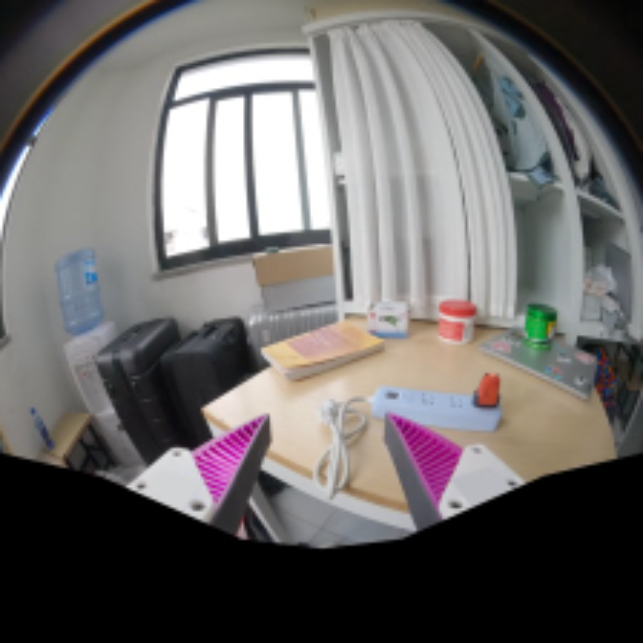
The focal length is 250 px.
(1) The white curtain at column 426, row 159 — depth in mm?
Solution: 562 millimeters.
(2) Work out whether the red-lidded container at column 454, row 317 or the point at column 265, row 320 is the more distant one.
Solution: The point at column 265, row 320.
(3) From this vantage point, how far off is the light-blue power strip at column 440, row 409 in mm?
Solution: 288 millimeters.
(4) Could you check which is nearer to the camera, the point at column 182, row 377 or the wooden table at column 302, row 400?
Solution: The wooden table at column 302, row 400.
